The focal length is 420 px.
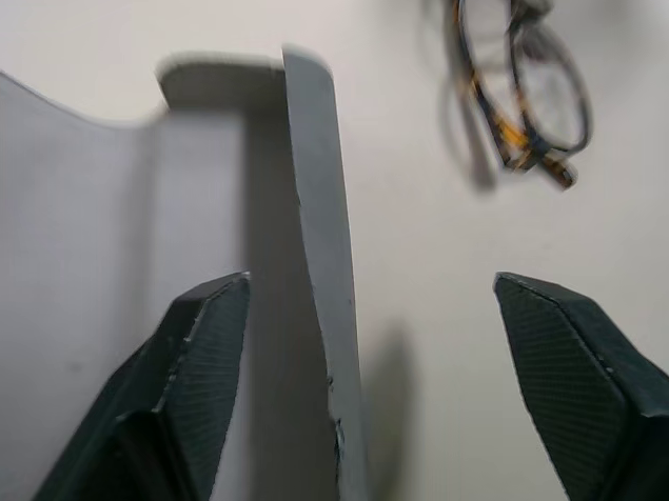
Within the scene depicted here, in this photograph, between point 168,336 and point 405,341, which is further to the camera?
point 405,341

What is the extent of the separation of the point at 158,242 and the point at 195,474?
0.079 m

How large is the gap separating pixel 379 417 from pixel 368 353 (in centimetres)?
1.8

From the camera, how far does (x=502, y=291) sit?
0.338ft

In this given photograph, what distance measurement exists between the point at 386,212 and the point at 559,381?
79 millimetres

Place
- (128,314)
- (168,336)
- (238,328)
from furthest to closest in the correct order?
(128,314), (238,328), (168,336)

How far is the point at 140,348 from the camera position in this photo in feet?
0.220

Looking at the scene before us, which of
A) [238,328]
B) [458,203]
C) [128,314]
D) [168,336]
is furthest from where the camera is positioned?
[458,203]

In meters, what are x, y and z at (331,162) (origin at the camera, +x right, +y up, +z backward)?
(-0.001, 0.023, -0.111)

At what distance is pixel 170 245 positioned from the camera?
12.6cm

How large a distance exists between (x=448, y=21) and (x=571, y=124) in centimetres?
6.7

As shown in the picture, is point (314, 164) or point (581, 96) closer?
point (314, 164)

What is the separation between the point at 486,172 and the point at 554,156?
2.6cm

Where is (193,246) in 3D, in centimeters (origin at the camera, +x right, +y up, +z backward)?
(-4.3, 0.1, -12.8)

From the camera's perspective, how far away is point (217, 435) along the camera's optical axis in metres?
0.077

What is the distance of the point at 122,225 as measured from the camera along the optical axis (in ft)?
0.420

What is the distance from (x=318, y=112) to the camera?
0.116 metres

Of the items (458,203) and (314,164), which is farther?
(458,203)

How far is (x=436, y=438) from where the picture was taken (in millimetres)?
112

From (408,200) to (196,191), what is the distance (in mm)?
71

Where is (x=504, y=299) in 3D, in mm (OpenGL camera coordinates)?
(41, -12, -101)

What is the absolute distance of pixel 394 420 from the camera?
0.115 m

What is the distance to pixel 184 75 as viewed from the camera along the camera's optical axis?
0.427ft
